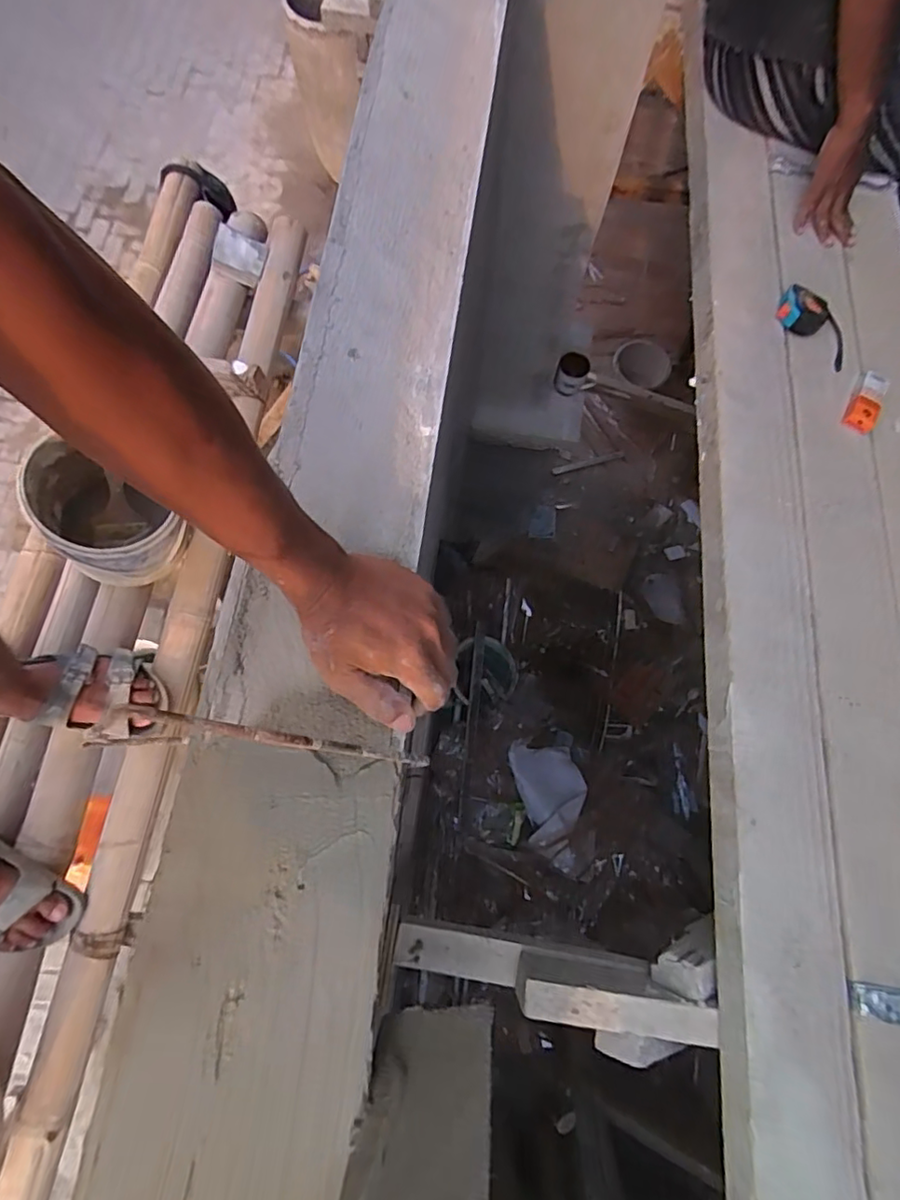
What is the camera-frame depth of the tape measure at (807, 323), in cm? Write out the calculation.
Edge pixels: (780, 298), (843, 348)
True span across the line of sight ≈ 12.6 cm
Span in the image = √((843 - 780)² + (348 - 298)²) = 80 px
Focal length ≈ 580 px
Distance from the camera = focal length · true span / span in the image = 580 · 12.6 / 80 = 91.3 cm
